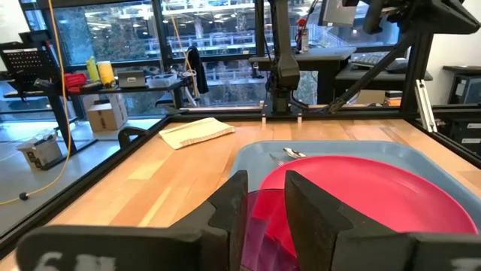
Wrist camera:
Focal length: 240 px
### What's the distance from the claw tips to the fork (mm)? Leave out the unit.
430

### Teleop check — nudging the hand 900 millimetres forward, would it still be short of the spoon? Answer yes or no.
no

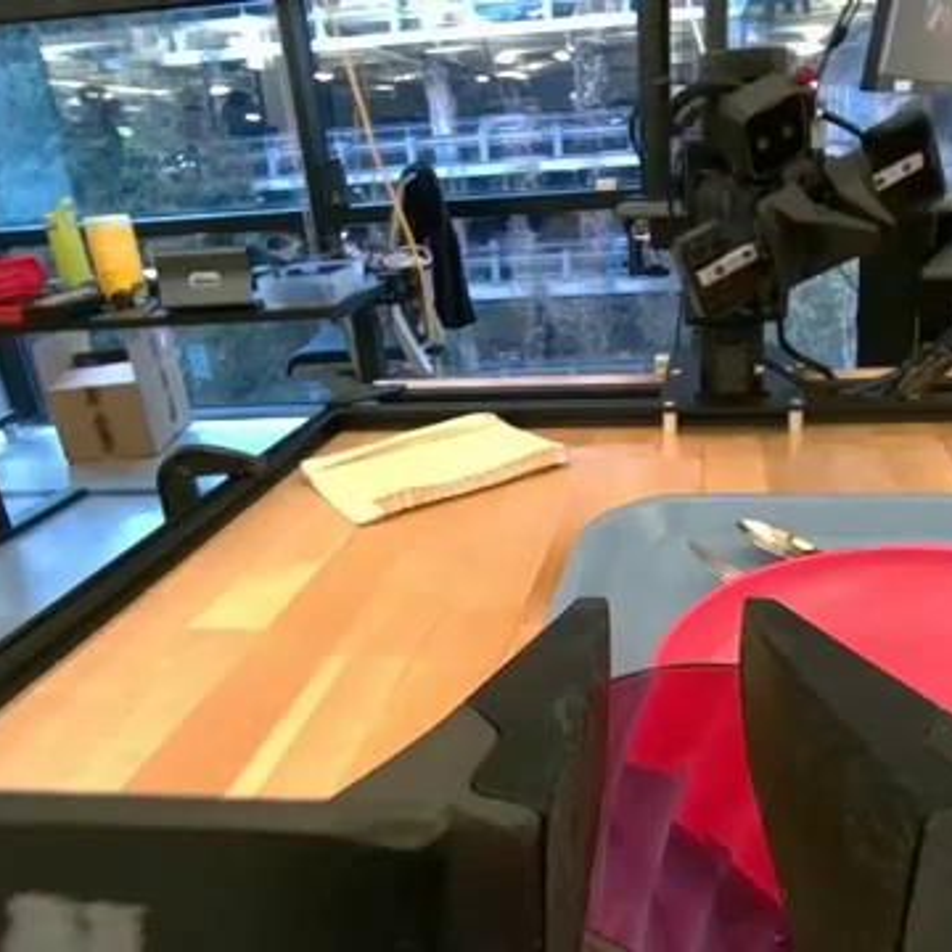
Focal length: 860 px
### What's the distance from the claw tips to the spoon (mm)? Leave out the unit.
439

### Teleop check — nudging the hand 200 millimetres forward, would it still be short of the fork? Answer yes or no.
yes

